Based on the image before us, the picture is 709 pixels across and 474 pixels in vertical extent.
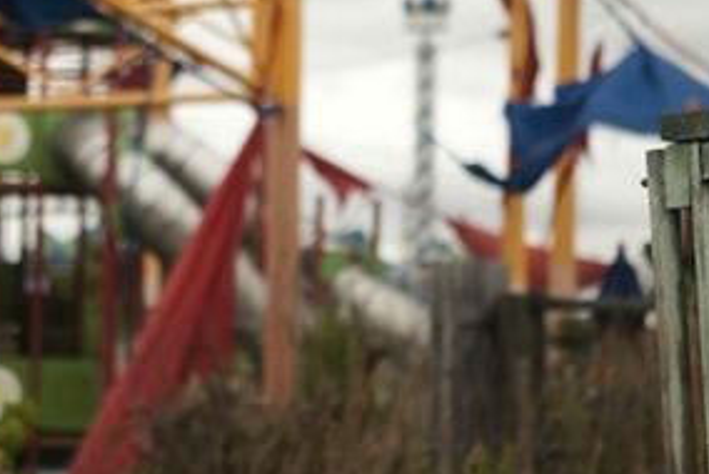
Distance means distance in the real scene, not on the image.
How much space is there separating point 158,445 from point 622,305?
2.76 meters

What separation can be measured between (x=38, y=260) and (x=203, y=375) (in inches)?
341

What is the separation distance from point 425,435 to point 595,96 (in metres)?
5.55

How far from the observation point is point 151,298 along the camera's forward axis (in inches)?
875

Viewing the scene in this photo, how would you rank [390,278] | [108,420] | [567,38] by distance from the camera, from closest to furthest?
[108,420], [567,38], [390,278]

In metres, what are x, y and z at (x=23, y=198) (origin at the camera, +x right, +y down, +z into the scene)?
(-3.61, -0.42, 20.15)

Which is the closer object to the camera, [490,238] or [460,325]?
[460,325]

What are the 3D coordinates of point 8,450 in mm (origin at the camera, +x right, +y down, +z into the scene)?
(-1311, 811, 7048)

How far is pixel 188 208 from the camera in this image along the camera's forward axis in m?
18.8

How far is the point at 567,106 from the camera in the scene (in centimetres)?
1398

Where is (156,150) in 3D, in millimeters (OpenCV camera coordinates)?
(-2053, -889, 19204)

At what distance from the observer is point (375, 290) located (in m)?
19.6

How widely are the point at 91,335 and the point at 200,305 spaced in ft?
25.8

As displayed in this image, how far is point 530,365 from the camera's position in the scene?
9.23 metres

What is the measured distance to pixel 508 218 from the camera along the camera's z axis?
56.8 feet

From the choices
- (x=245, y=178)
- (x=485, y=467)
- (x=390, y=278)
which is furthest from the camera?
(x=390, y=278)

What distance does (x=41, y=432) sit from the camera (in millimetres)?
19149

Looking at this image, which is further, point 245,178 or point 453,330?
point 245,178

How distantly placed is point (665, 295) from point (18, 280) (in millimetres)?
16763

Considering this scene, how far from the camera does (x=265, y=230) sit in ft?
46.0

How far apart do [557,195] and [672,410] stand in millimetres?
11510

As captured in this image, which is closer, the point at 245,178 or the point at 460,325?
the point at 460,325

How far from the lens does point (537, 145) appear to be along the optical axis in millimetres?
14173
